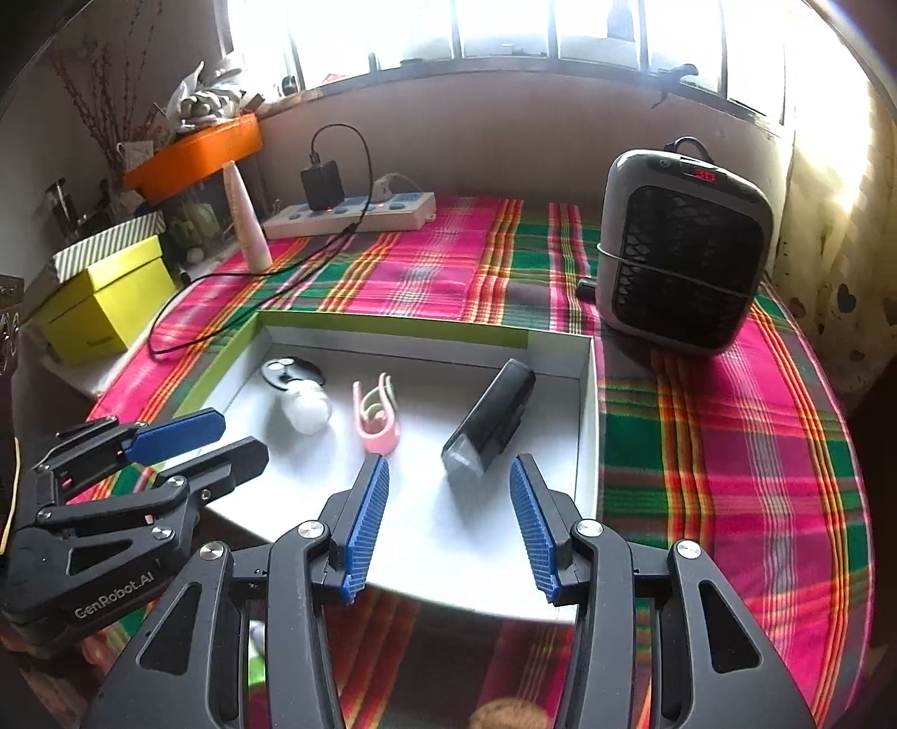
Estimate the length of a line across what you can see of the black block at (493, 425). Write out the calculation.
Actual size ~ 2.5 cm
Edges: (471, 409), (510, 438)
Apparent size = sqrt((510 - 471)**2 + (438 - 409)**2) = 49 px
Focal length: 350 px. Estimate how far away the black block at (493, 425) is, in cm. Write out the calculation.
Distance from the camera = focal length * actual size / apparent size = 350 * 2.5 / 49 = 17.9 cm
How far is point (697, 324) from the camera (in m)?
0.182
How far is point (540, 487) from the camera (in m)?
0.097
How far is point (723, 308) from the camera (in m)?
0.164
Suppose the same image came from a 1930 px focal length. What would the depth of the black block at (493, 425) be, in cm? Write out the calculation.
Distance from the camera = focal length * actual size / apparent size = 1930 * 2.5 / 49 = 98.5 cm
